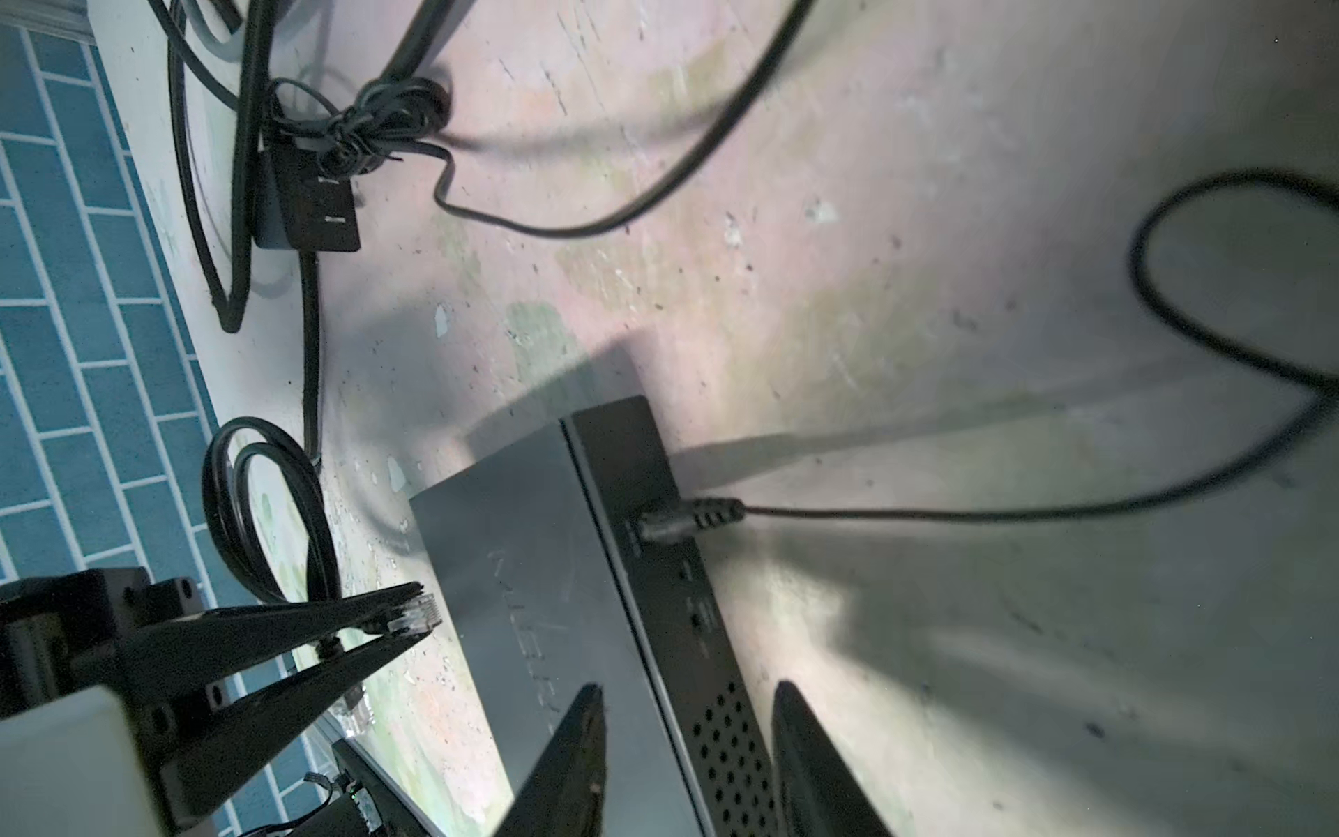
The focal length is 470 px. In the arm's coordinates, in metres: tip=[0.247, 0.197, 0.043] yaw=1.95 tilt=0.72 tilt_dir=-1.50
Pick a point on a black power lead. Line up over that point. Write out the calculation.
Black power lead: pixel (676, 521)
Where the gripper would land: (752, 631)
Gap right in the image ≈ -0.009 m
Gap up in the image ≈ 0.031 m
Image right, in the arm's axes = (cos(yaw), sin(yaw)) = (cos(1.95), sin(1.95)) = (-0.370, 0.929)
Image up, in the arm's axes = (-sin(yaw), cos(yaw)) = (-0.929, -0.370)
Move = gap right × image right + gap up × image up = -0.009 × (-0.370, 0.929) + 0.031 × (-0.929, -0.370) = (-0.025, -0.020) m
New position = tip + move = (0.247, 0.197) + (-0.025, -0.020) = (0.222, 0.177) m
Distance to move = √((-0.025)² + (-0.020)²) = 0.032 m
Lined up to begin with (within 0.02 m)? 0.032 ≥ 0.02, so no
